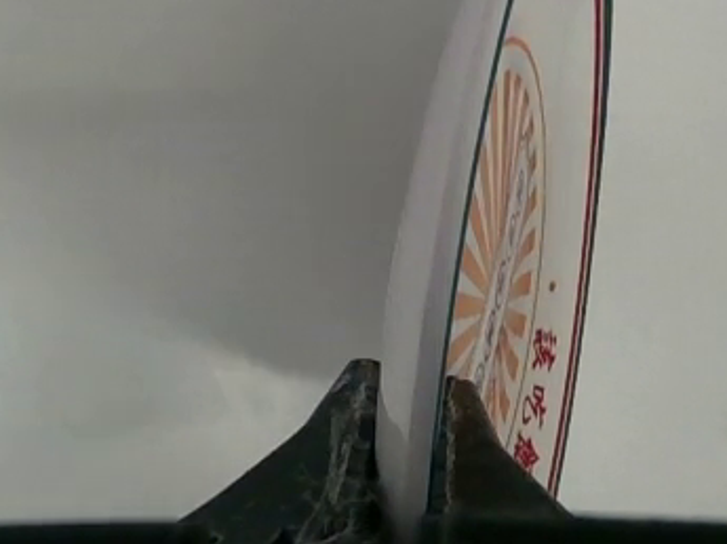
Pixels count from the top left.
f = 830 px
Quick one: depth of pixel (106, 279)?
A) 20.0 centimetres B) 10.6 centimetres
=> A)
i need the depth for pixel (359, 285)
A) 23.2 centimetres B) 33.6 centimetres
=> A)
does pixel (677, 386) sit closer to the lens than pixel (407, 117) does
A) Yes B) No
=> B)
